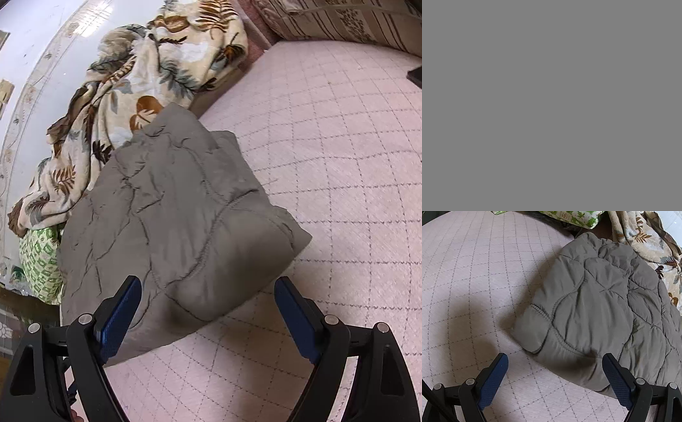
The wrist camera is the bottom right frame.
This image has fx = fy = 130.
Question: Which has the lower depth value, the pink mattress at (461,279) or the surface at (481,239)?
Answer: the pink mattress at (461,279)

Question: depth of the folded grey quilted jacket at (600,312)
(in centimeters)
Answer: 13.9 cm

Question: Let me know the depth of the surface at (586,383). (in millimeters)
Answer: 134 mm

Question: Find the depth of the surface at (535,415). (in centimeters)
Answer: 12.9 cm

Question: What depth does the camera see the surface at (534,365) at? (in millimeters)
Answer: 165 mm

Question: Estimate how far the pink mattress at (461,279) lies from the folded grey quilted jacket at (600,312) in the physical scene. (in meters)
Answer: 0.218 m

